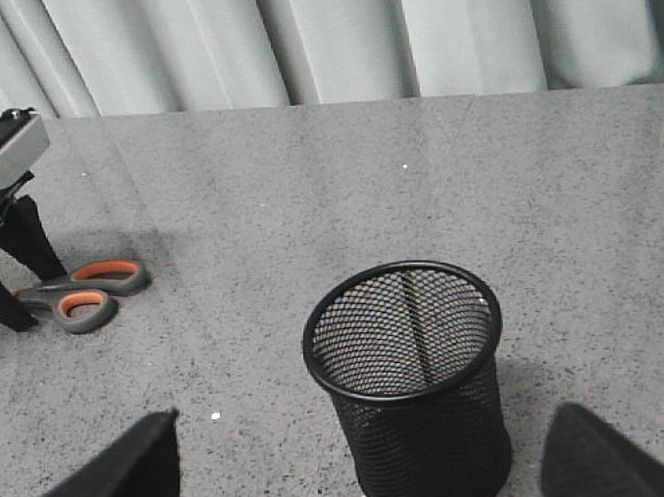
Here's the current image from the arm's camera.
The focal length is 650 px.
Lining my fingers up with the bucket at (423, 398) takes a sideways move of 2 cm right.
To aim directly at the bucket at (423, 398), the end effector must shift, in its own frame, down.
